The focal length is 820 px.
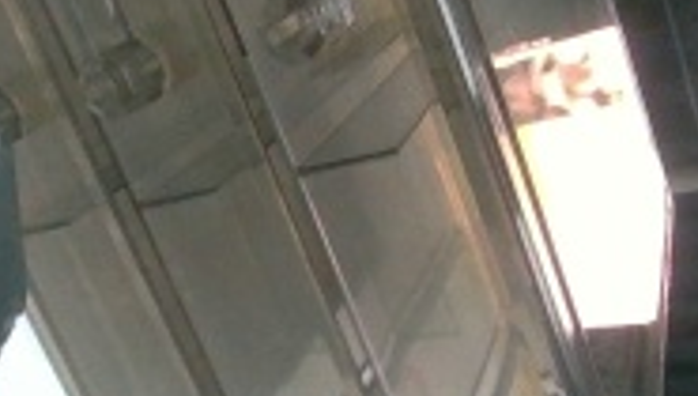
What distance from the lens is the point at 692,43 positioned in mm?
1719

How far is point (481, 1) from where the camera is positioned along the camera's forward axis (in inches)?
4.55

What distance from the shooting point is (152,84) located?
0.130m

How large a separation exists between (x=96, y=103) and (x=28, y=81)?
0.014m

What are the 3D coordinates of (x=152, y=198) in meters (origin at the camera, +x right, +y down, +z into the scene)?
(-0.034, 0.000, 0.140)

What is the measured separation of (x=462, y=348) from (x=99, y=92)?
0.072m

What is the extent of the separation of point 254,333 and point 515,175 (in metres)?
0.056

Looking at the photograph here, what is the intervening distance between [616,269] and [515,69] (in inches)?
2.25

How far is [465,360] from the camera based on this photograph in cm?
13.2

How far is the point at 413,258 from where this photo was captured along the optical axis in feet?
0.418

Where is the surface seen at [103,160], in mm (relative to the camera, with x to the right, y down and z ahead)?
(-42, -7, 141)

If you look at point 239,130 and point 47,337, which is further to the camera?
point 47,337

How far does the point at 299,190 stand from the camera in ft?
0.424

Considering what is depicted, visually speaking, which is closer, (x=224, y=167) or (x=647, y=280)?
(x=224, y=167)

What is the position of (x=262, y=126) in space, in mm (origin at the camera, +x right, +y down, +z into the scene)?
(-13, -11, 126)

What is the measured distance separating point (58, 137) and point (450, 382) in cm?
7.8

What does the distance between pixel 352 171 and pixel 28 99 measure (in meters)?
0.060

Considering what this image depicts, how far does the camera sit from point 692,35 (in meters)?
1.714

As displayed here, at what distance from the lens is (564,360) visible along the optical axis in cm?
12.7

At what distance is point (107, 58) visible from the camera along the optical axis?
13.1 cm

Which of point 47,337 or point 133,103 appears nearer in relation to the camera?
point 133,103
